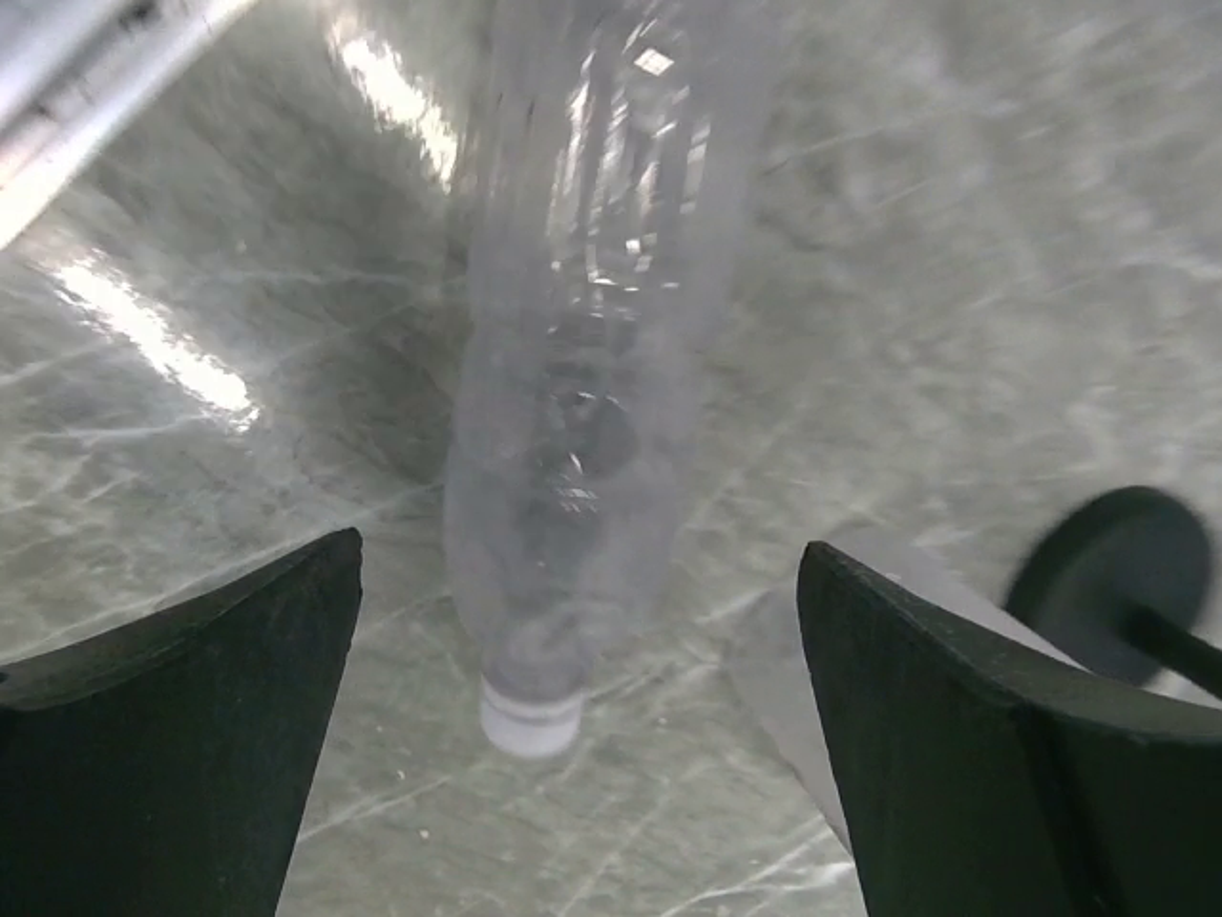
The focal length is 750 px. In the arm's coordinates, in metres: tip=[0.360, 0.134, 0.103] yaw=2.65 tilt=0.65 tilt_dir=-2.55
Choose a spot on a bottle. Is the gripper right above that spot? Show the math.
Bottle: at (631, 104)
Spot straight below the gripper: (503, 447)
Gap right in the image ≈ 0.039 m
Gap up in the image ≈ 0.094 m
Image right, in the arm's axes = (cos(yaw), sin(yaw)) = (cos(2.65), sin(2.65)) = (-0.882, 0.472)
Image up, in the arm's axes = (-sin(yaw), cos(yaw)) = (-0.472, -0.882)
Move = gap right * image right + gap up * image up = 0.039 * (-0.882, 0.472) + 0.094 * (-0.472, -0.882) = (-0.079, -0.065) m
New position = tip + move = (0.360, 0.134) + (-0.079, -0.065) = (0.281, 0.069) m
Length of the move = sqrt((-0.079)^2 + (-0.065)^2) = 0.102 m
Lined up (within 0.02 m)? 0.102 >= 0.02, so no
